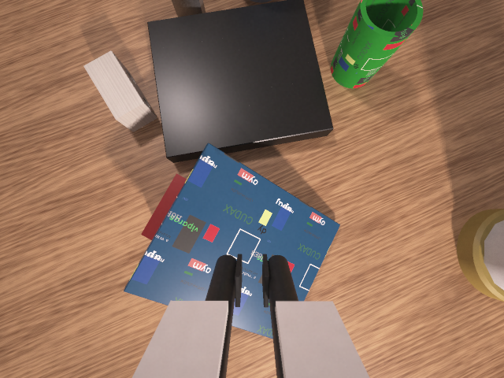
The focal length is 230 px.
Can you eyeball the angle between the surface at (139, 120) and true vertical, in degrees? 0
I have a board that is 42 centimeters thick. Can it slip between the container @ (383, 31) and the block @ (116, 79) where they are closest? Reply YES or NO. NO.
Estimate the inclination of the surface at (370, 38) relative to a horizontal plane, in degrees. 90
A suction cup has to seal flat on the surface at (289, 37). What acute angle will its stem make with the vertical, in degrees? 0
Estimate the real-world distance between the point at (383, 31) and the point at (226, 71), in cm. 14
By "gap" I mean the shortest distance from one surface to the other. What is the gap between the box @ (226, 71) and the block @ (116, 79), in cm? 1
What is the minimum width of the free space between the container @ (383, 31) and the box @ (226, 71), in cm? 2
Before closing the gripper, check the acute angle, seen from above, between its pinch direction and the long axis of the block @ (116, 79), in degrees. 57
